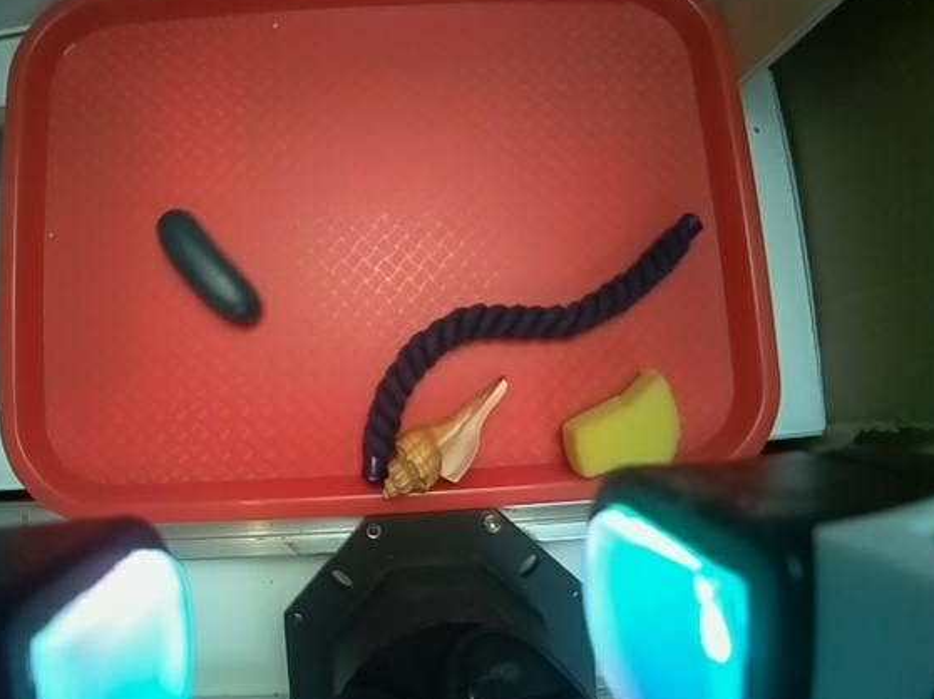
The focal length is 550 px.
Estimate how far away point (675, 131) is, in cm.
30.8
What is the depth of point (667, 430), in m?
0.266
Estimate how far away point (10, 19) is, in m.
0.311
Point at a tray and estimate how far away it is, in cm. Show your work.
Position in the image: (27, 248)
Endpoints: (0, 261), (757, 214)
Size in pixels = sqrt((757 - 0)**2 + (261 - 214)**2) = 758 px
True size ~ 40.8 cm
Distance from the camera = focal length * true size / size in pixels = 550 * 40.8 / 758 = 29.6 cm
